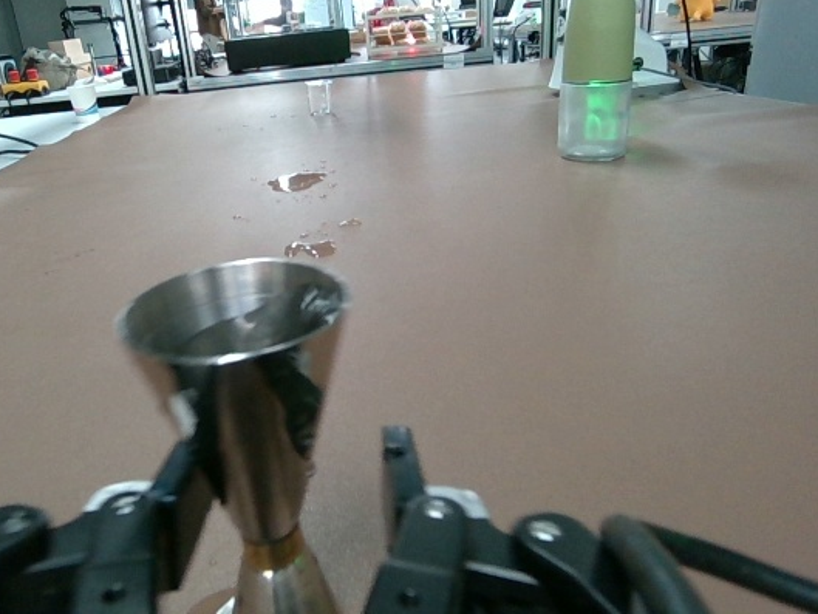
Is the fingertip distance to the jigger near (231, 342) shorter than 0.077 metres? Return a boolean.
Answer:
true
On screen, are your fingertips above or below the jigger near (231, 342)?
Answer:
below
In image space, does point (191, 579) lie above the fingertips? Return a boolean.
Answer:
false
